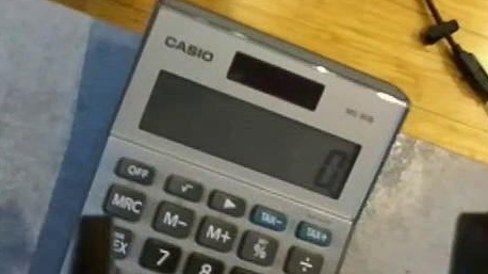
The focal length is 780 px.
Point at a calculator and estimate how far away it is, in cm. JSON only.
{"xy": [254, 129], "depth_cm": 28.9}
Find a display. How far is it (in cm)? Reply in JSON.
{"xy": [197, 116], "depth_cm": 28.4}
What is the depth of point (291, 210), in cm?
29.3
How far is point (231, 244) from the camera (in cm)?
28.7
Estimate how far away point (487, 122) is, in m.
1.246
